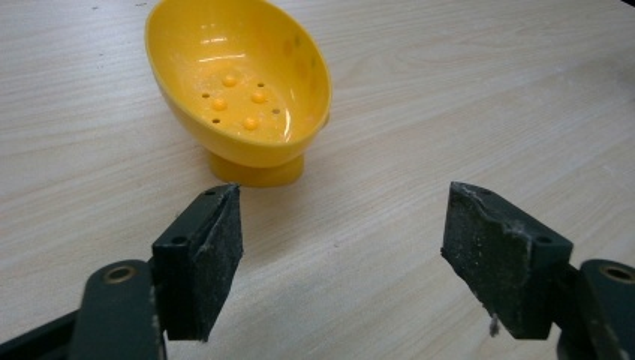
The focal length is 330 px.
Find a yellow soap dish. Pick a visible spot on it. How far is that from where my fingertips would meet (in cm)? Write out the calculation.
Where the fingertips would meet: pixel (345, 201), depth ≈ 11.4 cm
Yellow soap dish: pixel (240, 83), depth ≈ 18.2 cm
Forward = object depth - fingertip depth = 18.2 - 11.4 = 6.8 cm
Right of the fingertips ≈ -5.3 cm
Down from the fingertips ≈ -6.2 cm
Straight-line distance = sqrt(forward^2 + right^2 + down^2) = sqrt(6.8^2 + (-5.3)^2 + (-6.2)^2) = 10.6 cm
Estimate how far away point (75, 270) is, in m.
0.13
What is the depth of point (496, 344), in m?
0.14
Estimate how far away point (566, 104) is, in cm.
27.9
